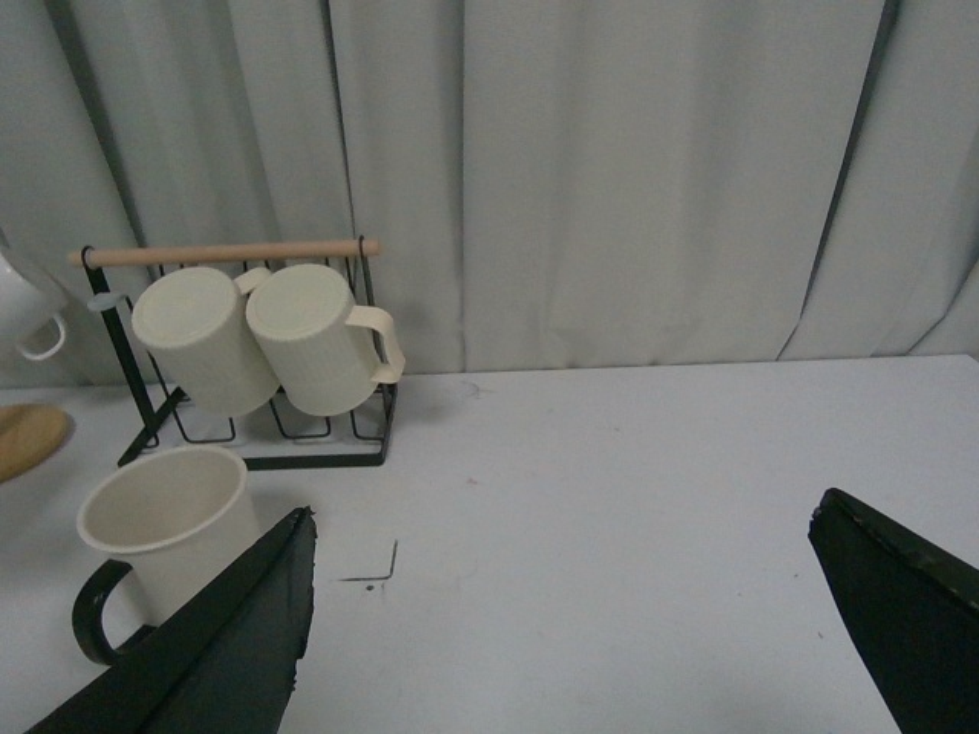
**Question:** How far do I shift left or right to line up with the cup at 311,329?
Options: right 0.131 m | left 0.131 m
**Answer:** left 0.131 m

**Question:** Does the end effector have to travel left to line up with the small white mug at 188,317?
Options: No | Yes
**Answer:** Yes

**Question:** How far should the end effector advance along its axis to be level with the small white mug at 188,317?
Options: 0.149 m | 0.308 m
**Answer:** 0.308 m

